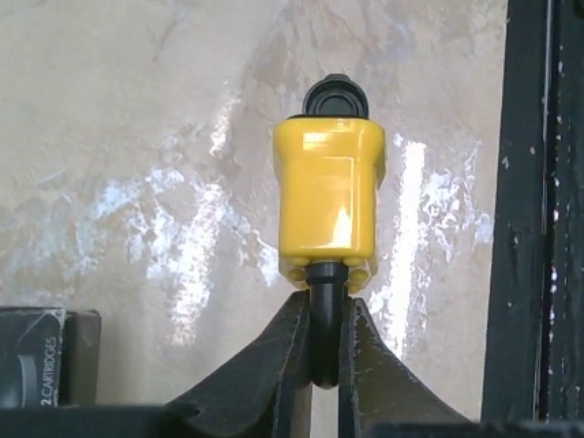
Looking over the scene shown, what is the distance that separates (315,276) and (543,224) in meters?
0.27

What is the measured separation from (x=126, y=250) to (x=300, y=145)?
22.3 cm

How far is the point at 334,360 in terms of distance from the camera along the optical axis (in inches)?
4.86

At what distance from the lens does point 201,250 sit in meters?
0.33

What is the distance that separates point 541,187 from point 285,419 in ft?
1.07

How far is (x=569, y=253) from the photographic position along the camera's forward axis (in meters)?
0.33

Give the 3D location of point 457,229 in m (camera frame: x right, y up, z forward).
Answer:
(0.108, -0.007, 0.336)

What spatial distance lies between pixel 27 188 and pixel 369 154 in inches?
10.46

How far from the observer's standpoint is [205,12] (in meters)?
0.36

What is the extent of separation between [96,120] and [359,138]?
0.845ft

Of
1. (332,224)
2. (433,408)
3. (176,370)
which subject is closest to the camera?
(433,408)

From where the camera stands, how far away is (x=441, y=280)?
0.33 m

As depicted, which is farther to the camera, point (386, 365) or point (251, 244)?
point (251, 244)

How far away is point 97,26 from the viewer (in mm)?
356

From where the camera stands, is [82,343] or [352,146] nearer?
[352,146]

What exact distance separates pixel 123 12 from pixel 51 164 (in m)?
0.11

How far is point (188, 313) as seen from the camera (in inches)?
12.45

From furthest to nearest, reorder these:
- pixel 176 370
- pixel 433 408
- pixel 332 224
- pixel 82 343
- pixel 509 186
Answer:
pixel 509 186 > pixel 176 370 > pixel 82 343 > pixel 332 224 > pixel 433 408

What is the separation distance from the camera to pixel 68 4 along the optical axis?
359 mm

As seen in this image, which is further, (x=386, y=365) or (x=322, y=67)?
(x=322, y=67)

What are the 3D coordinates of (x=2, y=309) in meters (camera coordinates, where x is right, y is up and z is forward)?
(-0.121, -0.038, 0.239)

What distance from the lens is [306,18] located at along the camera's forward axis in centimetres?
36.6

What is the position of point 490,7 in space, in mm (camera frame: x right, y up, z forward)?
(147, 157, 377)
